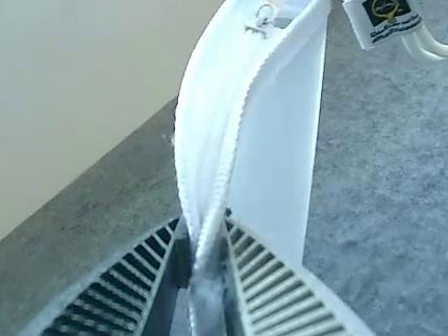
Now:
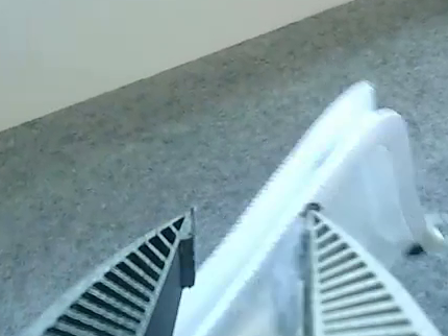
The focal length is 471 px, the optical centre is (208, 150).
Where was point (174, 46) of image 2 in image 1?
[154, 89]
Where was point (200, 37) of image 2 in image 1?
[175, 72]
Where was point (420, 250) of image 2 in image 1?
hidden
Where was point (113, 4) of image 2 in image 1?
[84, 73]
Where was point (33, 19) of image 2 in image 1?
[17, 112]
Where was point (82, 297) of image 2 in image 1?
on the gripper
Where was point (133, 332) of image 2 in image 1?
on the gripper
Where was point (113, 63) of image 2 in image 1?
[102, 125]
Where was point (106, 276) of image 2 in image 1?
on the gripper
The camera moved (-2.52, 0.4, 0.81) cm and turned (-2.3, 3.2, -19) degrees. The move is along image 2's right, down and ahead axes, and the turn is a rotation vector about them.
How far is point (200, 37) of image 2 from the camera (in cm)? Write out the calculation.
Same point in image 1: (175, 72)
Lens distortion: small
With the camera's turn undone = (175, 72) rotated by (2.3, -3.2, 19) degrees = (179, 41)
Shift in x = 179 - 200 = -21 px
Pixels from centre = 179 - 208 = -29 px
Depth = (focal length * move right - pixels from centre * move ahead) / shift = (471 * (-2.52) - (-29) * 0.81) / (-21) = (-1186.92 - (-23.49)) / (-21) = -1163.43 / (-21) = 55.4 cm
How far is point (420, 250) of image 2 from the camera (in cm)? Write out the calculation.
Same point in image 1: hidden, so can't triangulate
Depth by eye ~ 31.1 cm
